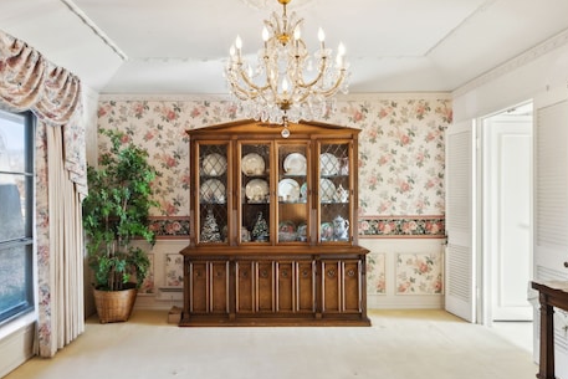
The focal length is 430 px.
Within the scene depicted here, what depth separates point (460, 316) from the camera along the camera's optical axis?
15.2 feet

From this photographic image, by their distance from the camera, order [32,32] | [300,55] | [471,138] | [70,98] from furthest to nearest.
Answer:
1. [471,138]
2. [70,98]
3. [32,32]
4. [300,55]

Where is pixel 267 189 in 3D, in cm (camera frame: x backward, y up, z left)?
(-454, 0, 18)

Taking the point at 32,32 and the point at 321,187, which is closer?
the point at 32,32

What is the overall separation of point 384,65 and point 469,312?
2671 millimetres

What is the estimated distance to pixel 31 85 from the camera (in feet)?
9.73

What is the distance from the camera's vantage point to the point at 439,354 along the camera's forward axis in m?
3.58

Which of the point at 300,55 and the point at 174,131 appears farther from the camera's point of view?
the point at 174,131

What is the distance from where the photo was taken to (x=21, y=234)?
11.5ft

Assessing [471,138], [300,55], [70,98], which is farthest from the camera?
[471,138]

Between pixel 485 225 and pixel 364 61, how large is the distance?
79.5 inches

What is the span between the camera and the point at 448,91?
4.97 m

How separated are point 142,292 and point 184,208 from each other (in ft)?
3.55

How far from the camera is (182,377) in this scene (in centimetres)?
304

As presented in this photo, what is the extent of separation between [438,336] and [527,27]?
2.69m

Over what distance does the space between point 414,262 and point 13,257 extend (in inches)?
161

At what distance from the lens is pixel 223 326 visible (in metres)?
4.20

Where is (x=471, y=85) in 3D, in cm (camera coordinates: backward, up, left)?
(-452, 107, -191)

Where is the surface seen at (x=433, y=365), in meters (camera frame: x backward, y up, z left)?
(-3.35, -1.36, -1.14)

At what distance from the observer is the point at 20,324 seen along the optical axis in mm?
3275

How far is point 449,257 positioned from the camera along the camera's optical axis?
4.85 metres

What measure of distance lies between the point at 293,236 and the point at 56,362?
2.46 m

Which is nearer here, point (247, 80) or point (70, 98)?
point (247, 80)
